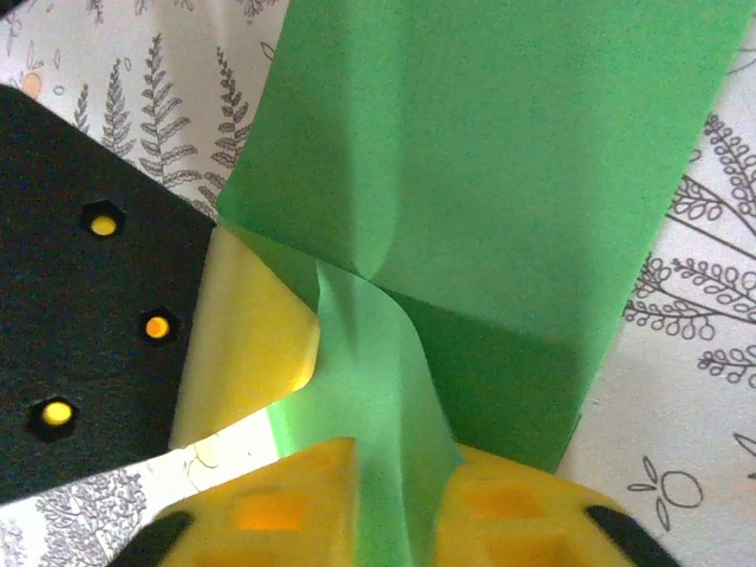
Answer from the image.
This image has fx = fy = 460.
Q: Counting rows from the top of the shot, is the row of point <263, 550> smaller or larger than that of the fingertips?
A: larger
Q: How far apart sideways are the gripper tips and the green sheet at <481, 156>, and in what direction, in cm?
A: 1.9 centimetres to the right
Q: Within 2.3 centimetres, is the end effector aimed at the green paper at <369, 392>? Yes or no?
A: yes
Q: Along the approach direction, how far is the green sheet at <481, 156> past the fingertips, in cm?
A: 2.4 centimetres
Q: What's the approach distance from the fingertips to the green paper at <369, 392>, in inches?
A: 0.4 inches
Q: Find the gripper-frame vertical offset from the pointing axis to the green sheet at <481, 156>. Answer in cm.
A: 5.6 centimetres up
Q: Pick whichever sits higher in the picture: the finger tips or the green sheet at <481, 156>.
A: the green sheet at <481, 156>
